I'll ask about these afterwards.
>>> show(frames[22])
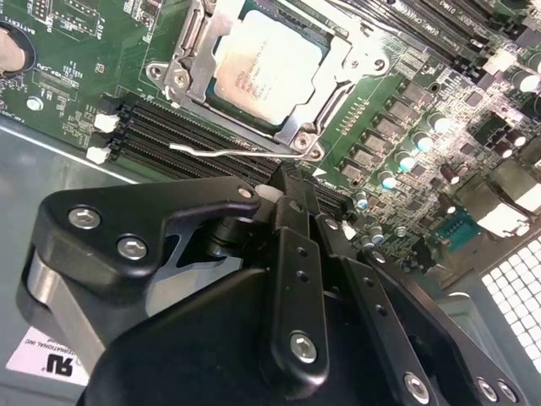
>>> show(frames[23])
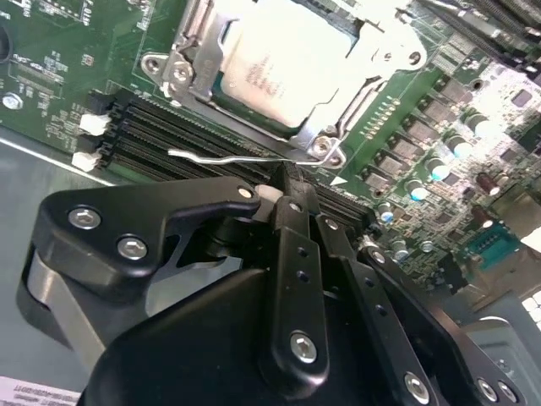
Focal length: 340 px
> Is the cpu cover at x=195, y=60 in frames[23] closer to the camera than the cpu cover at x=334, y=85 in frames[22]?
yes
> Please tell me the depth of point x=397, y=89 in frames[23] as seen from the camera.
0.15 m
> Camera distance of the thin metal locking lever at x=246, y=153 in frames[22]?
0.19 m
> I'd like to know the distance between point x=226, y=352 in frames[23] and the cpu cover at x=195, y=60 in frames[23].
0.11 m
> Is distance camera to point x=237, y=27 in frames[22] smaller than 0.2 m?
yes
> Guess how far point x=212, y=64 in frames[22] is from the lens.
0.16 m
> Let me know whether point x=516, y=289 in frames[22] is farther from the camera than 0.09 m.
yes
